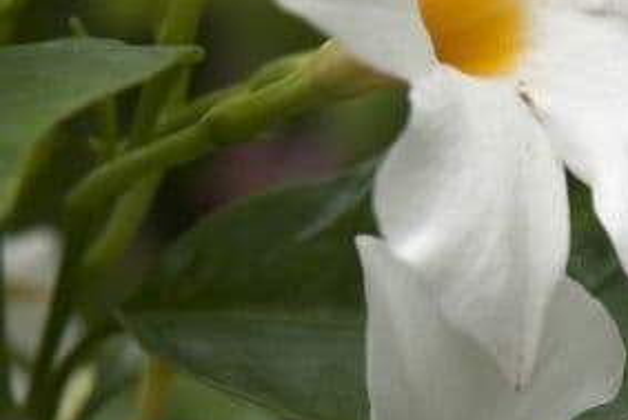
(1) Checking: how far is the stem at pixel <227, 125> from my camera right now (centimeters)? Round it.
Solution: Approx. 40 centimeters
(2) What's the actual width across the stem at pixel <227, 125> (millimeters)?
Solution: Approx. 5 millimeters
